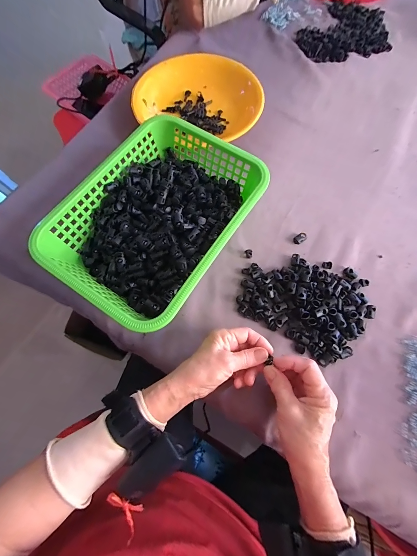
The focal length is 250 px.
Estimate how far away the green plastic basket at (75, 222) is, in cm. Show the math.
Edge pixels: (206, 131), (84, 299)
Actual size ≈ 31.5 cm
Size in the image = √((206 − 84)² + (299 − 131)²) = 208 px
Distance from the camera = focal length × actual size ÷ size in the image = 250 × 31.5 ÷ 208 = 37.9 cm
